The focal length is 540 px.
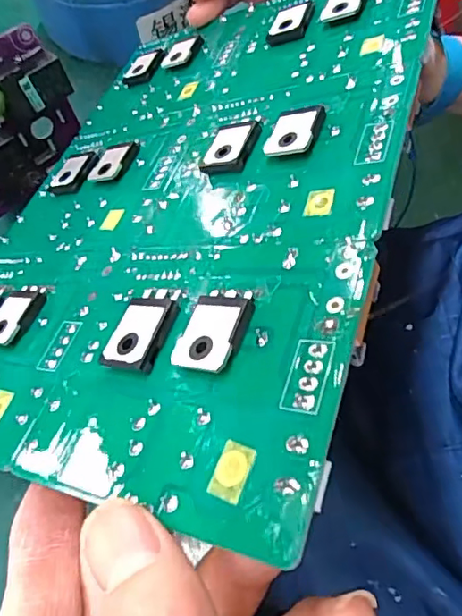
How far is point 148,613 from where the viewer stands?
10.0 centimetres

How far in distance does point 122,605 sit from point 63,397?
6.3cm

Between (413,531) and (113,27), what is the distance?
337 millimetres

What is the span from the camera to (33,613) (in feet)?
0.405

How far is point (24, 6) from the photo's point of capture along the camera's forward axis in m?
0.377

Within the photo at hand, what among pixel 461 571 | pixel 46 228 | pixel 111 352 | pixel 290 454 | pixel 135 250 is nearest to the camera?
pixel 290 454

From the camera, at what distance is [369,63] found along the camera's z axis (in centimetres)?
17.1

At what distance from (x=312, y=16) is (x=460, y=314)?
19.2cm

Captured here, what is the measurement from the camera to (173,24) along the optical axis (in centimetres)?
32.4

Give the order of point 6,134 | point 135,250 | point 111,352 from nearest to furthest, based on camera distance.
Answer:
point 111,352 < point 135,250 < point 6,134

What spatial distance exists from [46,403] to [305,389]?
0.077 meters

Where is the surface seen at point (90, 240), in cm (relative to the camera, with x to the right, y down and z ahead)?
(-5.0, -2.5, 19.3)

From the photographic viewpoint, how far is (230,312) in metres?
0.133

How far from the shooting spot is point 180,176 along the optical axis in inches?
7.45

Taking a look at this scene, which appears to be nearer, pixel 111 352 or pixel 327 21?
pixel 111 352

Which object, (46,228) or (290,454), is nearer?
(290,454)

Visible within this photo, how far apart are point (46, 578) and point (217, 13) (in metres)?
0.242

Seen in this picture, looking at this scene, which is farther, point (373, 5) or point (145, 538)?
point (373, 5)

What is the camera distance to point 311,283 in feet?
0.433

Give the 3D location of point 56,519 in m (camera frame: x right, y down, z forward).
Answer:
(-0.040, 0.048, 0.136)

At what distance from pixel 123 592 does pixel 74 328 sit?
8.3 centimetres

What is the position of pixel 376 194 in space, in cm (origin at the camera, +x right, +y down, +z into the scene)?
(3.8, -3.0, 13.8)

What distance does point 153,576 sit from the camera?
0.345 feet
